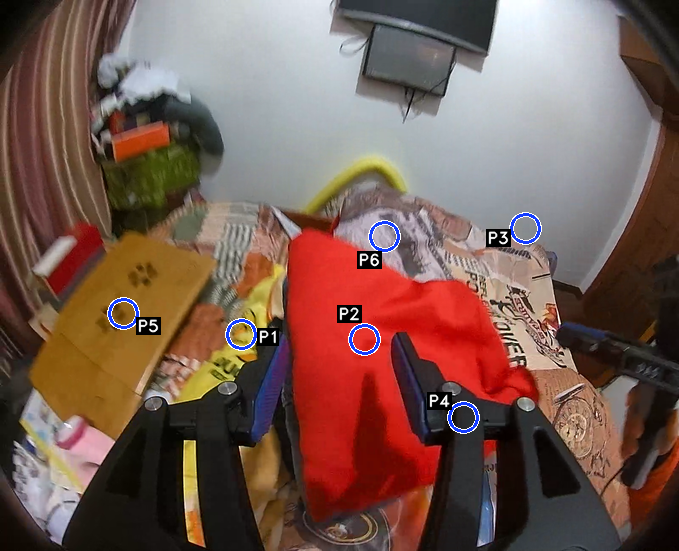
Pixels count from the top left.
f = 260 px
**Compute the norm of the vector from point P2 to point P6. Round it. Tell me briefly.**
Roughly 0.40 m in a straight line.

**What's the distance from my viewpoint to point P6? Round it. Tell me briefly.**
Depth: 0.54 m.

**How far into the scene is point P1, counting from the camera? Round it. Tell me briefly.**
0.44 m from the camera.

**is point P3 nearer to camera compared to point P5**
No

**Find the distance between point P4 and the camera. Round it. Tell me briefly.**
It's 0.06 m away.

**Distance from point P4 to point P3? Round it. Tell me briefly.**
It comes to 1.82 m.

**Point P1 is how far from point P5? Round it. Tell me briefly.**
That's roughly 0.27 m.

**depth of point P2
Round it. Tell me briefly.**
It's 0.16 m away.

